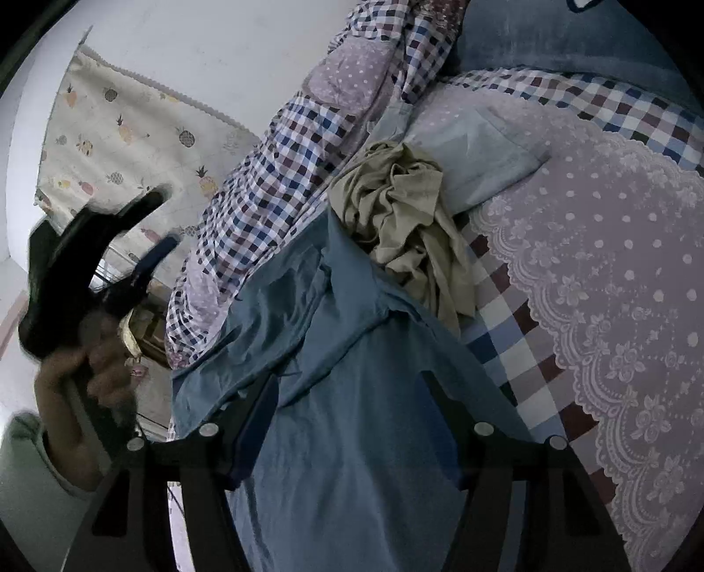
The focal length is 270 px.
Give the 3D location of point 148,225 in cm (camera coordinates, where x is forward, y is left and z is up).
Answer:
(113.8, 108.9, 43.8)

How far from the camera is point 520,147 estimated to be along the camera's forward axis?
232 mm

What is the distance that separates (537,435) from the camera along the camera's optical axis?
11.9 cm

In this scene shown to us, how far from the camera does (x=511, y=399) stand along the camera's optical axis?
15.3 centimetres

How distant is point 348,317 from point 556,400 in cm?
19.7

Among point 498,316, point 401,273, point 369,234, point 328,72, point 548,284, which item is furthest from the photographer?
point 328,72

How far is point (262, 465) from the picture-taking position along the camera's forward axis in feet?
0.967

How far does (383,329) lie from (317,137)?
560mm

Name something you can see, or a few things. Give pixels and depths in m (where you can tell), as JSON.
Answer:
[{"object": "bed", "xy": [616, 286]}, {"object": "beige garment", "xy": [405, 220], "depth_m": 0.259}, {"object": "blue shirt", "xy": [352, 418], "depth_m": 0.220}]

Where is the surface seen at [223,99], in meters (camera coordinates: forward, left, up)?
(0.805, 0.522, 0.866)

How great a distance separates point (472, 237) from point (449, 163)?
0.140 m

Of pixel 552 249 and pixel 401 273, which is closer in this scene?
pixel 552 249

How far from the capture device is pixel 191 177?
40.25 inches

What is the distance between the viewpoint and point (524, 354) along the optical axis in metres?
0.162

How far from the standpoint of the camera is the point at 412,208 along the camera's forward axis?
0.851 ft

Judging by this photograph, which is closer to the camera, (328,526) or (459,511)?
(459,511)

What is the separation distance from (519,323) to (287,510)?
11.32 inches

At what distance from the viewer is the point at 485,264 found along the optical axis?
0.741 feet
